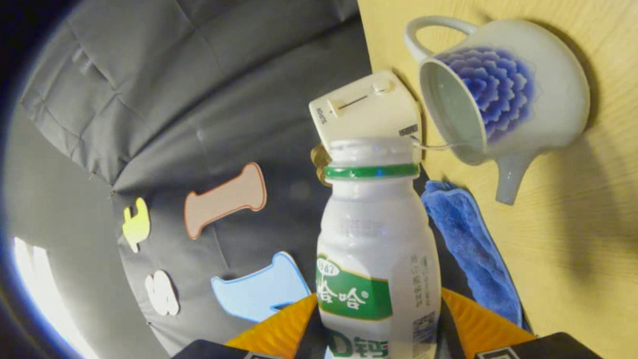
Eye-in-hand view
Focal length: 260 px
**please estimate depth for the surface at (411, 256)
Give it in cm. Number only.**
8.5

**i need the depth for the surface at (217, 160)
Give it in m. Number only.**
0.773

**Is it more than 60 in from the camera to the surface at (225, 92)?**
No.

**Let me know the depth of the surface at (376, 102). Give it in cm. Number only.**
40.9

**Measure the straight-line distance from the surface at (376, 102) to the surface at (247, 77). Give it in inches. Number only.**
22.0

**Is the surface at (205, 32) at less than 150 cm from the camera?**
Yes.

